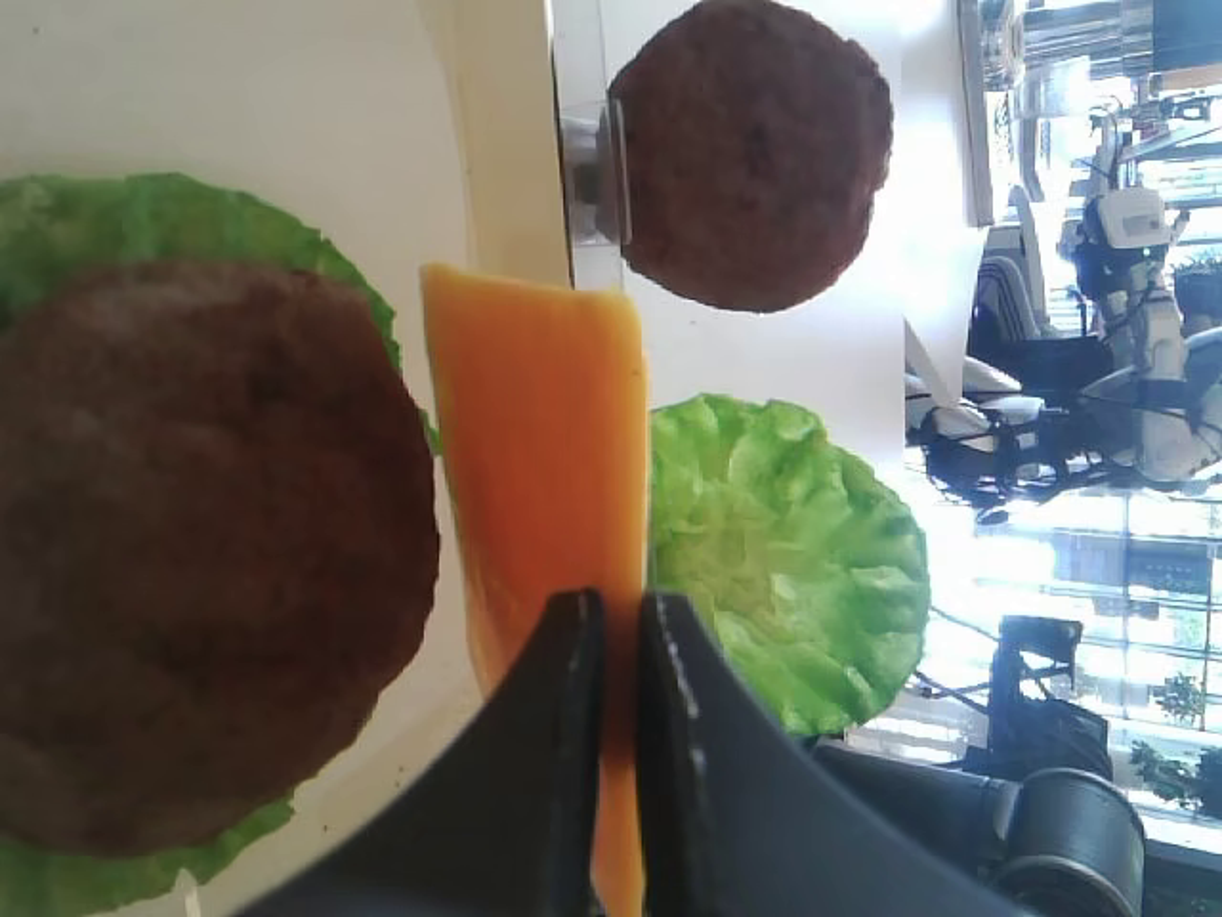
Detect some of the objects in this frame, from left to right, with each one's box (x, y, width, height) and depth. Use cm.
brown burger patty: [0, 262, 439, 594], 14.1 cm
green lettuce leaf: [0, 174, 401, 193], 13.7 cm
brown burger patty: [611, 0, 281, 311], 26.7 cm
green lettuce leaf: [649, 395, 281, 339], 30.1 cm
silver metal piece: [981, 0, 41, 92], 114.7 cm
silver metal piece: [1020, 0, 133, 80], 114.6 cm

